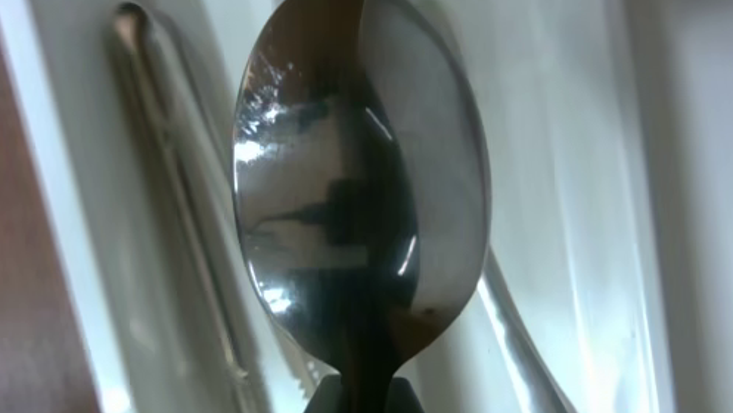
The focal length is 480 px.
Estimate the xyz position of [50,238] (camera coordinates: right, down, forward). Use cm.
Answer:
(-17.0, 1.7, 25.3)

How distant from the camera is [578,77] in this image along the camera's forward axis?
0.622 feet

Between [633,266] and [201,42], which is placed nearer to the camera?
[633,266]

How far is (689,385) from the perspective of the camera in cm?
19.9

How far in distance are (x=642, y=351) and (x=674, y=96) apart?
0.103 m

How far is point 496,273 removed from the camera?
8.24 inches

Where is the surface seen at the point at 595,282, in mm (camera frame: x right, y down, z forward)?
(96, 32, 200)

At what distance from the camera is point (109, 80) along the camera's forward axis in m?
0.213

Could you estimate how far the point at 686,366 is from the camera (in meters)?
0.198

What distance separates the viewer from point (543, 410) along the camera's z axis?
0.701ft

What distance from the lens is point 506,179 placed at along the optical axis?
0.204 meters

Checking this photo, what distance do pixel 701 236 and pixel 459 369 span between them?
0.375ft

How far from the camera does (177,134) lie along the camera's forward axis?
0.732 ft

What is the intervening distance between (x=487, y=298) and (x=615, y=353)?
0.186ft

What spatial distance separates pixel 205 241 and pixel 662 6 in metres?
0.216

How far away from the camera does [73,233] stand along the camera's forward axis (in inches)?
7.47

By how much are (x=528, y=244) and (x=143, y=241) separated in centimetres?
17.1

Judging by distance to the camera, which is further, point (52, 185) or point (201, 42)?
point (201, 42)

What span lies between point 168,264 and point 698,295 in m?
0.231

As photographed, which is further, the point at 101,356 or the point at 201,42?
the point at 201,42

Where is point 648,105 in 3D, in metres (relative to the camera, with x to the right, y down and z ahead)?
(0.112, -0.040, 0.191)
